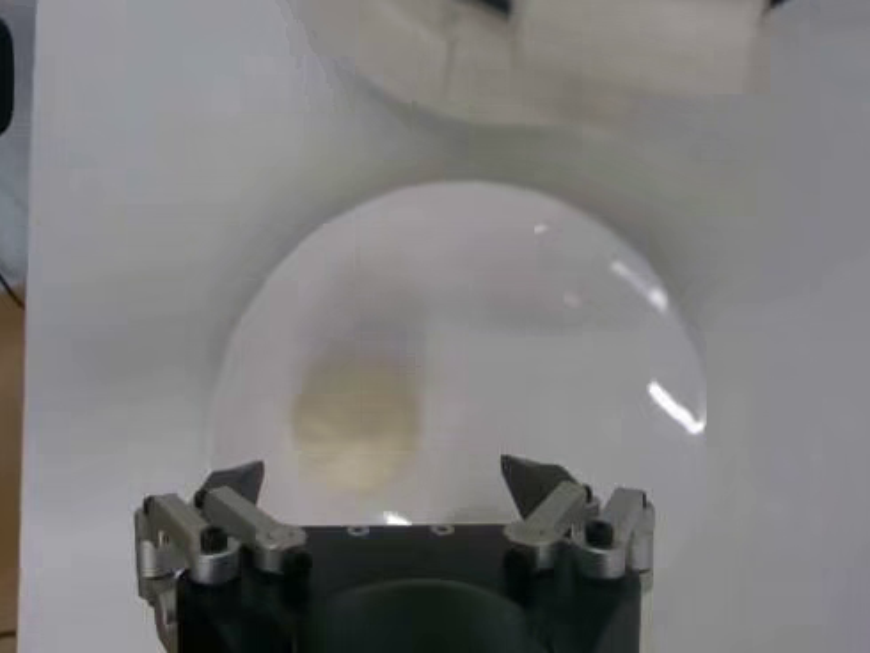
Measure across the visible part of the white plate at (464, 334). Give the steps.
Actual size ≈ 30.2 cm
Edges: (234, 334), (703, 389)
Size in the image = √((703 - 234)² + (389 - 334)²) = 472 px
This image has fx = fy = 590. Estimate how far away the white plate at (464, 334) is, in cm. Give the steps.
Depth = focal length · actual size / size in the image = 590 · 30.2 / 472 = 37.8 cm
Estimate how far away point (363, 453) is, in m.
0.370
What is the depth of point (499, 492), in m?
0.381
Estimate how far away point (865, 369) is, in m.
0.411
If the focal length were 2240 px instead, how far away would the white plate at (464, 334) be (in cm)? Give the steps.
Depth = focal length · actual size / size in the image = 2240 · 30.2 / 472 = 143.3 cm
